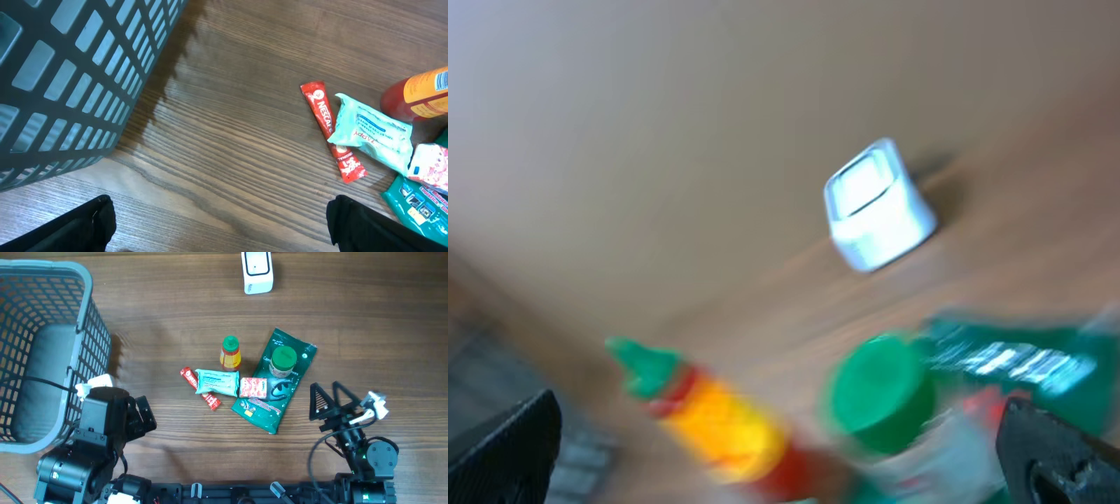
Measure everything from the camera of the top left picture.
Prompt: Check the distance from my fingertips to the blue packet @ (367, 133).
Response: 0.286 meters.

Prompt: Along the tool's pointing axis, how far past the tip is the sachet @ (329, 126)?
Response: 0.223 meters.

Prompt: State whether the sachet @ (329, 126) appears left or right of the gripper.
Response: Right.

